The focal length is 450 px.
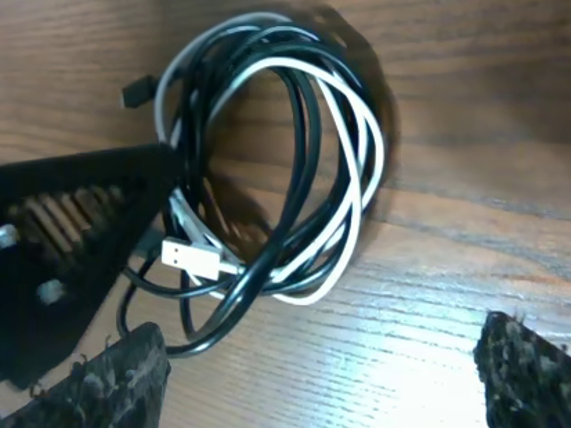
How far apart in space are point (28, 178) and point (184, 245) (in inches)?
3.05

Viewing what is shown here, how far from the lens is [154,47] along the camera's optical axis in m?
0.242

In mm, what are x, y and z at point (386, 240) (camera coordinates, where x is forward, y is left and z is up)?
(178, -41, -11)

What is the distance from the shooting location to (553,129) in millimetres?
143

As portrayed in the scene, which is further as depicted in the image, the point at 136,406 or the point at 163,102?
the point at 163,102

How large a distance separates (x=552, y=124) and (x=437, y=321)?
81 mm

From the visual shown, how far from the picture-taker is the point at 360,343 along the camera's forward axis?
0.187 m

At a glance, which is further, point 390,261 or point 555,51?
point 390,261

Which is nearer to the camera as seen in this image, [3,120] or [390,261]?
[390,261]

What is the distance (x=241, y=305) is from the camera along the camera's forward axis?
0.180 metres

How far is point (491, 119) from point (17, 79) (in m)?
0.310

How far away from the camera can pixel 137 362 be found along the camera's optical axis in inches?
3.51

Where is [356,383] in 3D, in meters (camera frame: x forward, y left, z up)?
(0.189, -0.030, -0.071)

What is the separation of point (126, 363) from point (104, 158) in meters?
0.093

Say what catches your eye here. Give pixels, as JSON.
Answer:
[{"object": "cables", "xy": [274, 149]}]

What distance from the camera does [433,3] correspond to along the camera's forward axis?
0.162 meters

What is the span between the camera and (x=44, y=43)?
0.296 metres

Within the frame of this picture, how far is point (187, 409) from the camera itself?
0.804 ft
